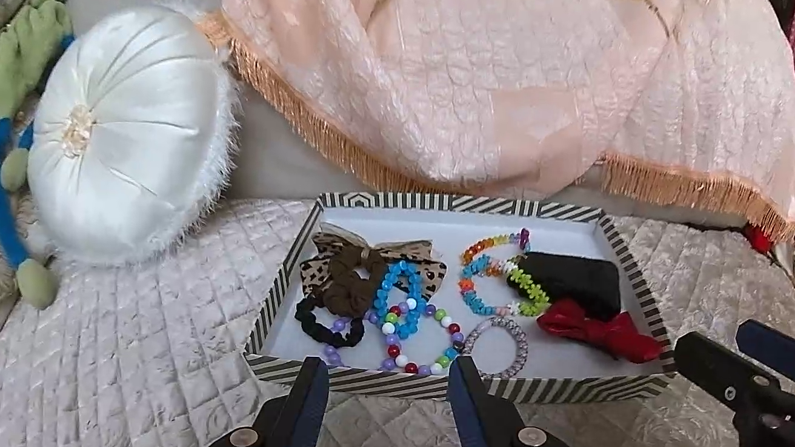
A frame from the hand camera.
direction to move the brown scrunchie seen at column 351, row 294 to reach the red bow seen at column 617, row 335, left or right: right
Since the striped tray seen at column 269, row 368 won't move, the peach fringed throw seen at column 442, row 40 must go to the left in the image to meet it.
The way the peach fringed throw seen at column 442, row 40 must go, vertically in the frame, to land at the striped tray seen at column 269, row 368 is down.
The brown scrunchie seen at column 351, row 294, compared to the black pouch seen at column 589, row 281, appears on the left side in the image.
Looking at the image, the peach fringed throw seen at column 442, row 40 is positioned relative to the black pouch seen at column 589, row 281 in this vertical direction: up.
